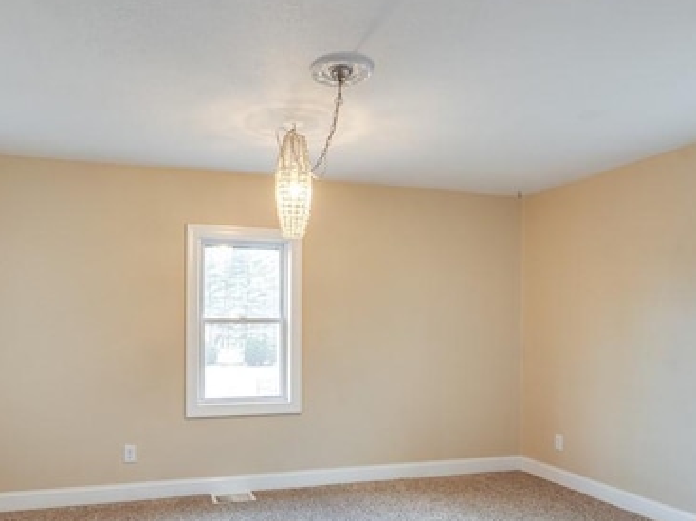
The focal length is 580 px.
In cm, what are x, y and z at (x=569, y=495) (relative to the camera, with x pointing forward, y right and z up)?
(443, 167, -179)

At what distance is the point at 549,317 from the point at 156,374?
3235 mm

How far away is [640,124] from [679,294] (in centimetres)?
117

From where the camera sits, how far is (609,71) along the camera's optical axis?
2.85 m

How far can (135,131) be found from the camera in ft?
11.5

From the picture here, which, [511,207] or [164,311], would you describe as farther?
[511,207]

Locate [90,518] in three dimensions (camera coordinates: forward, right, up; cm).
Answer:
(356, -170, -170)

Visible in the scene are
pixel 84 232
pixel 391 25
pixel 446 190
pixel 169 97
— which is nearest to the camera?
pixel 391 25

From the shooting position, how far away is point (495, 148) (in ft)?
13.1

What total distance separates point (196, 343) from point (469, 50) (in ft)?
9.12

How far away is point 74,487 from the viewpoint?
151 inches

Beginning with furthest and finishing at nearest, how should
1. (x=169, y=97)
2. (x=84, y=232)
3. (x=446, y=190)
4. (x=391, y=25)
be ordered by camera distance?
(x=446, y=190), (x=84, y=232), (x=169, y=97), (x=391, y=25)

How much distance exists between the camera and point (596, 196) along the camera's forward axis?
4657mm

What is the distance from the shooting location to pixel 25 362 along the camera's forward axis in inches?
150

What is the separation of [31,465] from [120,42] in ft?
9.68

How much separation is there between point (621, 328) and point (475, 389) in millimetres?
1307

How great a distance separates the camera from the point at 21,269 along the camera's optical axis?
3.87 metres

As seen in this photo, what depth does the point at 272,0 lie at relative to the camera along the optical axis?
2.15 metres

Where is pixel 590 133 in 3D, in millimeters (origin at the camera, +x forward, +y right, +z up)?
(3730, 1434, 741)

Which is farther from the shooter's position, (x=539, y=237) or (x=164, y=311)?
(x=539, y=237)

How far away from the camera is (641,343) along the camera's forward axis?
4191 millimetres

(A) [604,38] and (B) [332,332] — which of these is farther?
(B) [332,332]

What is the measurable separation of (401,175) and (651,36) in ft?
7.53
